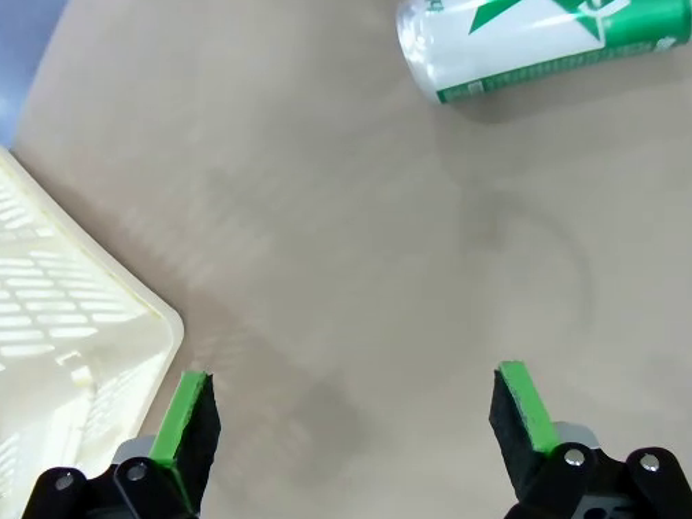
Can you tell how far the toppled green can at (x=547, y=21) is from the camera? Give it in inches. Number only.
7.0

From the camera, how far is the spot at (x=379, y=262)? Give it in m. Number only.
0.267

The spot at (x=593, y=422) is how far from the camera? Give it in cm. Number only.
24.6

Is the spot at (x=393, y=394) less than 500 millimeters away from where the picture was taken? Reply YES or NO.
YES

